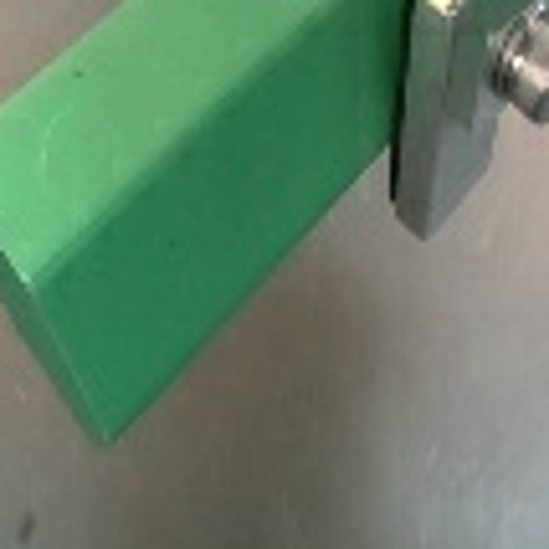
| depth at point 325,228 (m) | 0.227 |
| estimated depth of point 423,89 (m) | 0.129 |
| camera-to-point 392,448 distance (m) | 0.199 |
| point 325,531 z-depth (m) | 0.191 |
| est. distance point 325,228 to point 438,12 (m) | 0.113 |
| nearer to lens (point 438,12 / point 525,387) | point 438,12 |
